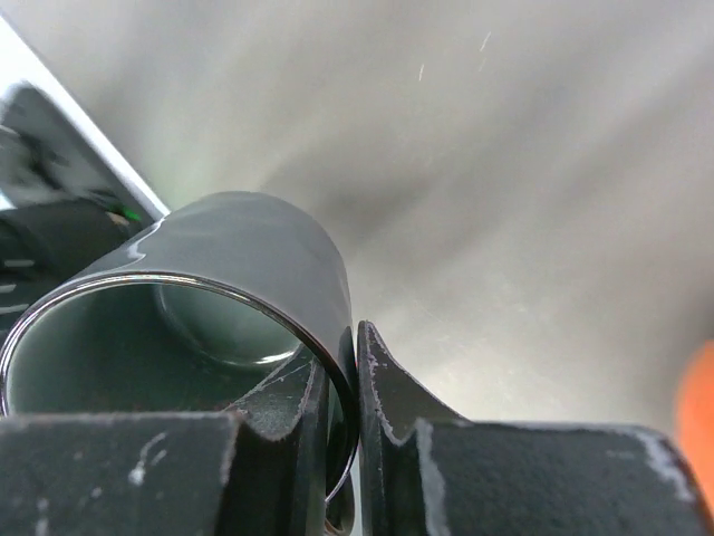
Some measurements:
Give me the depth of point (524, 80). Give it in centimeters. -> Around 18.1 centimeters
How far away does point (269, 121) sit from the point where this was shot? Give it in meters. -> Around 0.218 meters
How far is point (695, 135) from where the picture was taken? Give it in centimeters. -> Around 17.0 centimeters
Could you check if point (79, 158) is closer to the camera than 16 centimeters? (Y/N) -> N
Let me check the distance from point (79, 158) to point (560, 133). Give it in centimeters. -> Around 25.6 centimeters
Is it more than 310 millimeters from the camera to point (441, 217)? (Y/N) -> N
